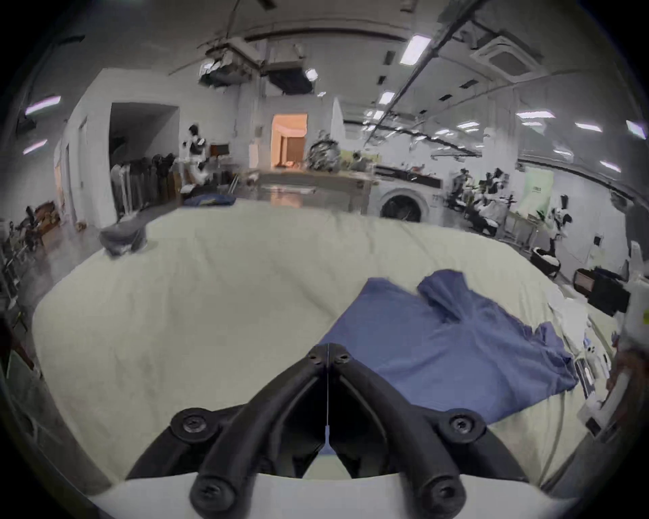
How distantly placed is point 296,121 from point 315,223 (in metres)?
6.406

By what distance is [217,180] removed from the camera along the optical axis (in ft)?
14.825

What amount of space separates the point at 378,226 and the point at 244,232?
531mm

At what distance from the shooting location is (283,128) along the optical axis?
5.448 meters

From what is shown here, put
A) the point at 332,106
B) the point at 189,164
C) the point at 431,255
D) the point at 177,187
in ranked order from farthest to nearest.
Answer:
the point at 332,106 > the point at 177,187 > the point at 189,164 > the point at 431,255

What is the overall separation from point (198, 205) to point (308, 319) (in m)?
0.841

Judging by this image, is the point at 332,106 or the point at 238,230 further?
the point at 332,106

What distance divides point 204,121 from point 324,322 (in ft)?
19.893

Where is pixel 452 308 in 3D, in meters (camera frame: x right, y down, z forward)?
(0.274, 0.104, 0.348)

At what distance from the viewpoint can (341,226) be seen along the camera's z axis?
29.39 inches

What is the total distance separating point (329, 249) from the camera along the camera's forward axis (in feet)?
1.808

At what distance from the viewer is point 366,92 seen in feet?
18.043

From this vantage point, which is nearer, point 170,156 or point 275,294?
point 275,294

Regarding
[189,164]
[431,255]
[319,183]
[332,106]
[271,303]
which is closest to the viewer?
[271,303]

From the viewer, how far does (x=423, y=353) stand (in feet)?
0.882

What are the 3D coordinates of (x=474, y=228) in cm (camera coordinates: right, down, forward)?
(333.9, -70.4, 343.2)

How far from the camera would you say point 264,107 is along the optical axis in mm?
4979

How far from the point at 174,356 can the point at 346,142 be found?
8.131 m

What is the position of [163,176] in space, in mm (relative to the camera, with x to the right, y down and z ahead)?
(-3568, -1850, 3009)

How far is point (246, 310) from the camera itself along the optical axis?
313mm

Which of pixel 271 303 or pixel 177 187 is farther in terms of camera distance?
pixel 177 187

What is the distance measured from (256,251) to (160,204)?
15.134 ft

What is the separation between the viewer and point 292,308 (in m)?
0.334
